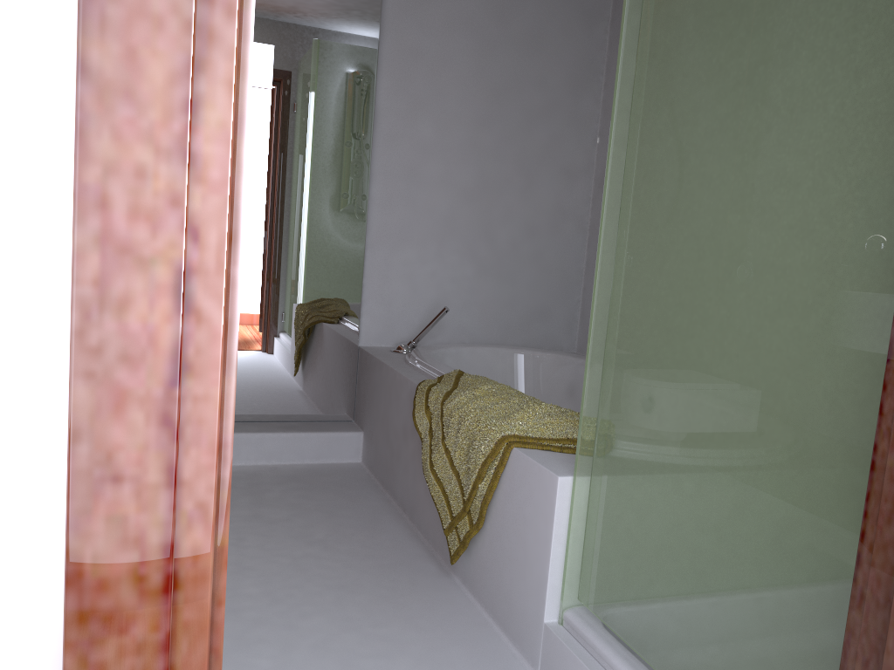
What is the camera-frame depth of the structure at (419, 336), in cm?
318.6
